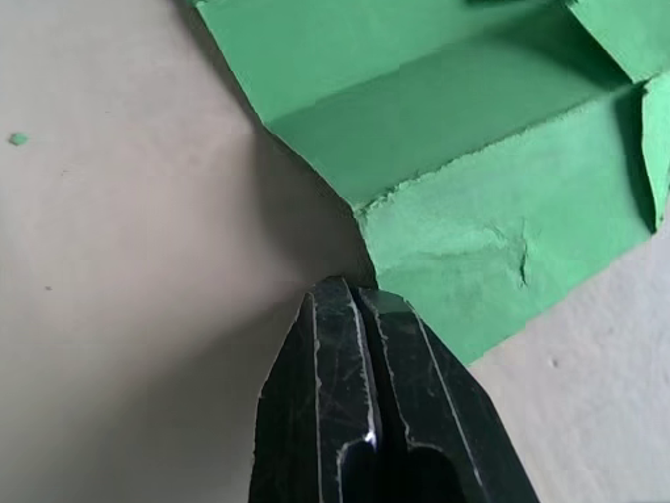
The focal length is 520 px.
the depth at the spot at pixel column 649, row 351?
Close to 4.6 inches.
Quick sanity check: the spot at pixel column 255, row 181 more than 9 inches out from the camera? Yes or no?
no
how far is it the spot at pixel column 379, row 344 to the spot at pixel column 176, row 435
That's roughly 1.7 inches.
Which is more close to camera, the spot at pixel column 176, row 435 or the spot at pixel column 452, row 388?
The nearer one is the spot at pixel column 452, row 388.
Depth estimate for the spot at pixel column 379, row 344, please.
The spot at pixel column 379, row 344 sits about 3.0 inches away.
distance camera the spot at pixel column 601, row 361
I'd estimate 4.5 inches.
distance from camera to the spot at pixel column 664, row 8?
4.9 inches from the camera.
